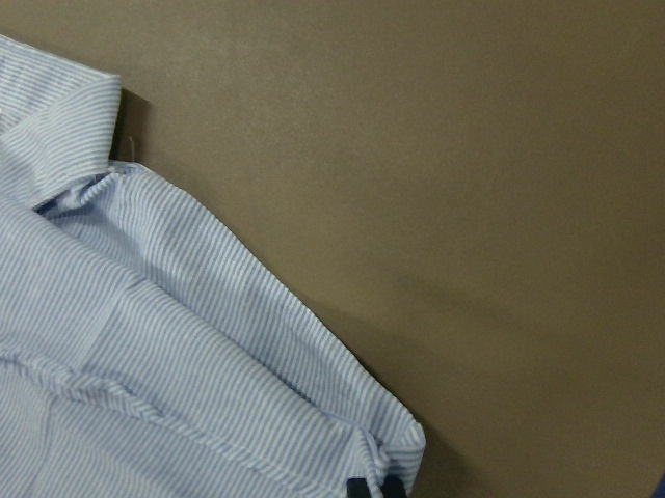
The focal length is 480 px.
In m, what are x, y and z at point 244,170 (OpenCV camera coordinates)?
(-0.039, -0.034, 0.211)

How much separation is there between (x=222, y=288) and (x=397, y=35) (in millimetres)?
129

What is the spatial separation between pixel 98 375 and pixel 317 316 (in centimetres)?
9.4

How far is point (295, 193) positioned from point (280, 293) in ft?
0.140

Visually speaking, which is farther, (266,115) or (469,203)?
(266,115)

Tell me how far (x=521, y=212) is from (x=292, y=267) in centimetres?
9.2

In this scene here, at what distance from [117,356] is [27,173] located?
0.102m

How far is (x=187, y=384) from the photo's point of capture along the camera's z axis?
0.189 metres

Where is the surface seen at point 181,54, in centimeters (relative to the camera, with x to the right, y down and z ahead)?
(-7.2, -9.1, 22.6)

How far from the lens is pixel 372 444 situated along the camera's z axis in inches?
6.50

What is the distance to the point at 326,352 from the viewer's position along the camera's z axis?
0.183 m

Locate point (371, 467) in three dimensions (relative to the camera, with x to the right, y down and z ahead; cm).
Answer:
(1.2, 7.3, 16.0)

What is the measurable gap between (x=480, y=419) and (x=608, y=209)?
0.089 m

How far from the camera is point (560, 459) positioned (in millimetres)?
166

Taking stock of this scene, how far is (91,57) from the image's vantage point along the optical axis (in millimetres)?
240

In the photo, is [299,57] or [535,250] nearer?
[535,250]

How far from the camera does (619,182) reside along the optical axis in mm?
172

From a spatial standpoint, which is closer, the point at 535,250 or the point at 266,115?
the point at 535,250

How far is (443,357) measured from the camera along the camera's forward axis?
180mm

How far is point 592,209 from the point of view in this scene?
6.83 inches

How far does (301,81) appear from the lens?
20.9 cm
